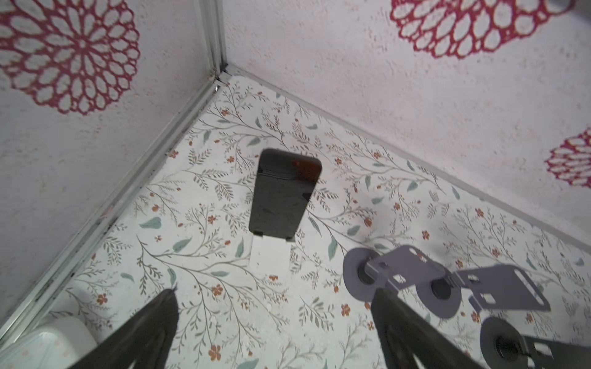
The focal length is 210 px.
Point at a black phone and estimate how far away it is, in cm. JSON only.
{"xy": [288, 173], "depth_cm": 23.4}
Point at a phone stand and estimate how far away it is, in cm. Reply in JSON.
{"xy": [501, 286], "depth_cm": 28.0}
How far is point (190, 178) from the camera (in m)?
0.375
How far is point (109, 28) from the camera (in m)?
0.280
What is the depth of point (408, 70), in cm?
34.0
